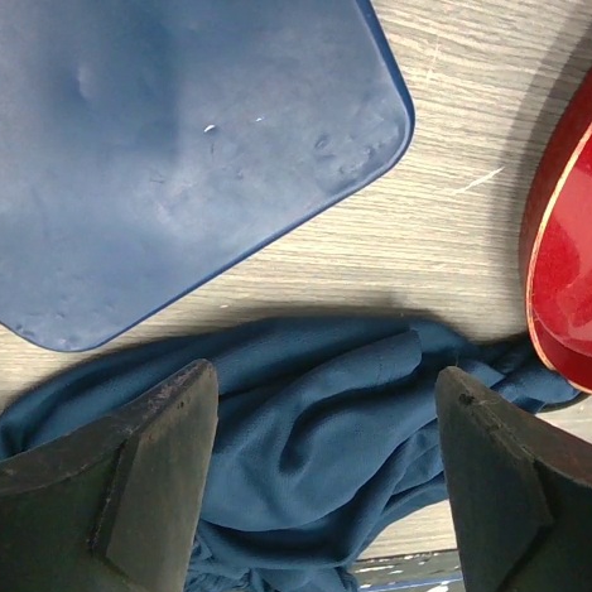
Moving straight along its axis, the tool tip reaches the level of the navy cloth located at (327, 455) after 3.6 cm.
Counting only the direction the gripper points, the blue lid located at (71, 148) is ahead of the jaw tips by 7.5 cm.
Seen from the wrist camera, the blue lid located at (71, 148) is offset from the fingertips by 8.5 cm left.
